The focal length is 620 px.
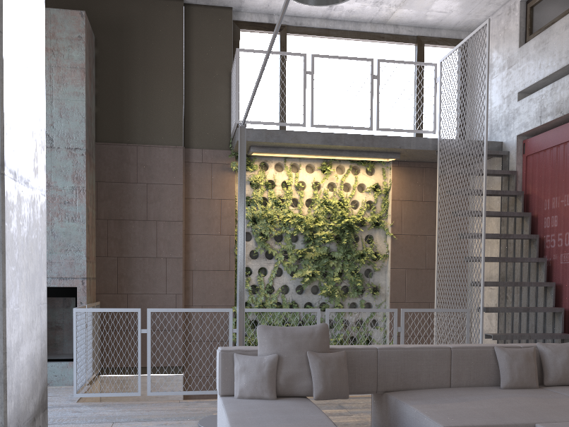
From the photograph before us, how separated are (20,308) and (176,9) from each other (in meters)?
7.78

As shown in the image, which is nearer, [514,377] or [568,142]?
[514,377]

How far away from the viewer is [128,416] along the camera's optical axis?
574 cm

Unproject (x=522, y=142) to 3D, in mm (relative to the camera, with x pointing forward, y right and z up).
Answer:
(8358, 3141, 929)

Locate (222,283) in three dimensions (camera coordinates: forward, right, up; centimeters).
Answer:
(875, -88, -99)

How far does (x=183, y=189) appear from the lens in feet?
28.5

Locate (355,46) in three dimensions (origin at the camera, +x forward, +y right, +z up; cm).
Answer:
(959, 105, 243)

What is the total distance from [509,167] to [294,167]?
9.97 ft

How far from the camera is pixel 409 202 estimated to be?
9262mm

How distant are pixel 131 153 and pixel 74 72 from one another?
1.27 m

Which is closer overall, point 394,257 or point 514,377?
point 514,377

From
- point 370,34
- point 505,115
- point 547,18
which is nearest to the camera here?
point 547,18

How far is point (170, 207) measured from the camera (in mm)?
8632

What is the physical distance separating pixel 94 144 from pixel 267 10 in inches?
122

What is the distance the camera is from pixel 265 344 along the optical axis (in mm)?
4516

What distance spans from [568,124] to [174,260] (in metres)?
5.24

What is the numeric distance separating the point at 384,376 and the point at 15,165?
11.9 ft

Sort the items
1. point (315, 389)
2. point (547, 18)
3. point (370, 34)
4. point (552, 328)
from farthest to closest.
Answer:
point (370, 34) → point (547, 18) → point (552, 328) → point (315, 389)

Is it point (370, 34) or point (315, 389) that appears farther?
point (370, 34)

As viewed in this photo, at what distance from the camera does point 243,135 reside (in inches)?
226

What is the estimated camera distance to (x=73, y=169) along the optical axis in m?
7.70

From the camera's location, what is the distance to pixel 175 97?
8.82 meters

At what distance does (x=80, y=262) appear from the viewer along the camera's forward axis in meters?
7.60
